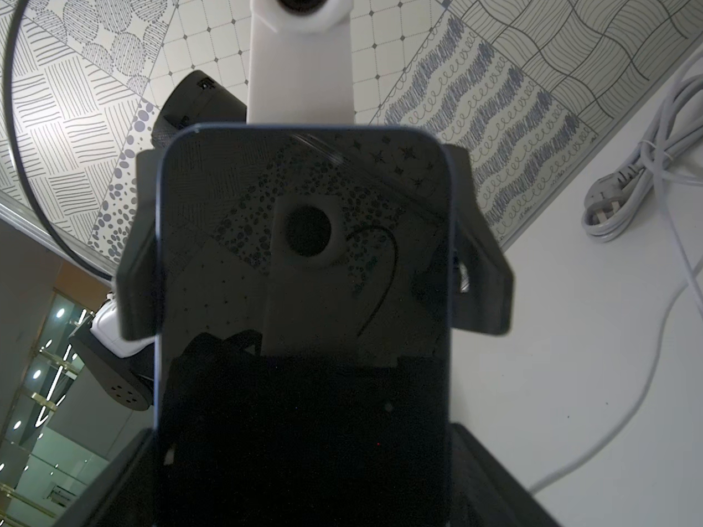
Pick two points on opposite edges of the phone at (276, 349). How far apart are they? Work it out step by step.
Real span ~ 7.1 cm
Edges: (156, 348), (448, 351)
Apparent span = sqrt((448 - 156)**2 + (351 - 348)**2) = 292 px
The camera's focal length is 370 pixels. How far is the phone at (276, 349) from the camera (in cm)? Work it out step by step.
Distance = focal length * real span / apparent span = 370 * 7.1 / 292 = 9.0 cm
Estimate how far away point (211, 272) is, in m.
0.090
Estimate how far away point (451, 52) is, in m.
0.546
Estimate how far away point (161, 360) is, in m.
0.091
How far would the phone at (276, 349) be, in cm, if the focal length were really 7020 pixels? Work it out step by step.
Distance = focal length * real span / apparent span = 7020 * 7.1 / 292 = 170.7 cm
